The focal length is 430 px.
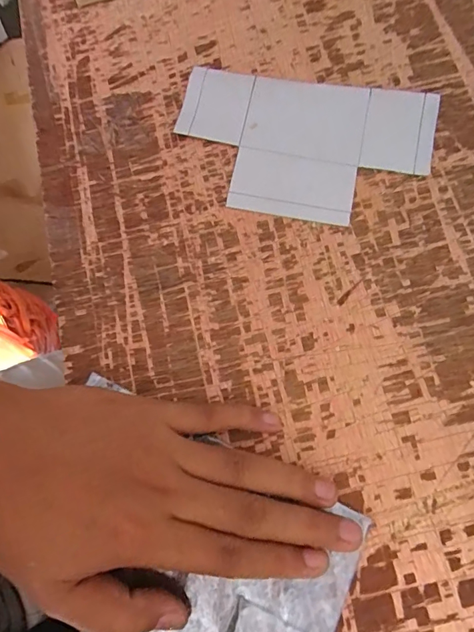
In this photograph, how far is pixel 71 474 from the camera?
0.195 metres

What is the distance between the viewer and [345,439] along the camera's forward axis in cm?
23.4

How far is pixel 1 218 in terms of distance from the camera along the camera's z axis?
1199 millimetres

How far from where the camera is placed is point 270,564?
20.3cm

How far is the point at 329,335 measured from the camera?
25.1cm

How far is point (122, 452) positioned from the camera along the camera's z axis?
0.670 feet

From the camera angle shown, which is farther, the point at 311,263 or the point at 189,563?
the point at 311,263

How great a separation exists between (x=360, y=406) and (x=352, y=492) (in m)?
0.045

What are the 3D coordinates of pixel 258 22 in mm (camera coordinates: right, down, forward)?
(16, -220, 321)

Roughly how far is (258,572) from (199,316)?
0.451 ft

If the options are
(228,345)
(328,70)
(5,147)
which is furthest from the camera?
(5,147)

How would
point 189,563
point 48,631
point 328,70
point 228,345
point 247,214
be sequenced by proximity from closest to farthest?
1. point 189,563
2. point 228,345
3. point 247,214
4. point 328,70
5. point 48,631

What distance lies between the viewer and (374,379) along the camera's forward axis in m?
0.243

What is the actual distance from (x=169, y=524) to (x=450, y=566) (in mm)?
142

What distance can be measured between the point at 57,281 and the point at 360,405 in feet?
0.646

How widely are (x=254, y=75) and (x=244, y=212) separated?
0.112 metres

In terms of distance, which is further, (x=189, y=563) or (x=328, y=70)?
(x=328, y=70)

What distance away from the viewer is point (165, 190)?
284 millimetres

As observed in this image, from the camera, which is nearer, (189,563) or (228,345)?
(189,563)

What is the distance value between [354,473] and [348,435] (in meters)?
0.020

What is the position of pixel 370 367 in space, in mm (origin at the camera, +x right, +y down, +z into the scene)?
(77, 29, 245)

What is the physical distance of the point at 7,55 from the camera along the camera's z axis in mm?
1004

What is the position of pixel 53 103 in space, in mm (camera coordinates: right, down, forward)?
(-132, -152, 307)
